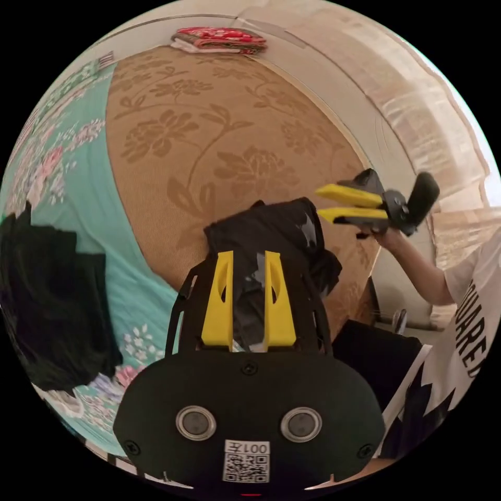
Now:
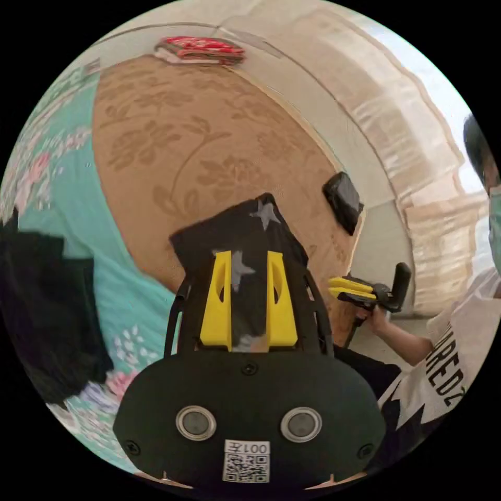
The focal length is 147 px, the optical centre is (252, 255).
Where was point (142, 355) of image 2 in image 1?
[150, 351]
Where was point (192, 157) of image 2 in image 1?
[209, 148]
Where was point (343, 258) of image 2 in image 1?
[366, 262]
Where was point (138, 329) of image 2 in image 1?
[147, 327]
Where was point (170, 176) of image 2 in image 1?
[185, 168]
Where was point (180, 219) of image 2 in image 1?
[195, 215]
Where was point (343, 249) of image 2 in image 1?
[366, 253]
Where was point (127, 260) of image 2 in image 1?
[138, 257]
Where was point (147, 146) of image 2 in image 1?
[162, 137]
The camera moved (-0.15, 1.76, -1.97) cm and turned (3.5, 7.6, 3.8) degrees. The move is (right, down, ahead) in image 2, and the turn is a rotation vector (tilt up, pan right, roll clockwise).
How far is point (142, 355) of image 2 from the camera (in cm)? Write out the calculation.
Same point in image 1: (150, 351)
Lens distortion: too large to triangulate
Estimated depth ≈ 16.0 cm
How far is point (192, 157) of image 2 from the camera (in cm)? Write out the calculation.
Same point in image 1: (209, 148)
Lens distortion: too large to triangulate
Estimated depth ≈ 26.2 cm
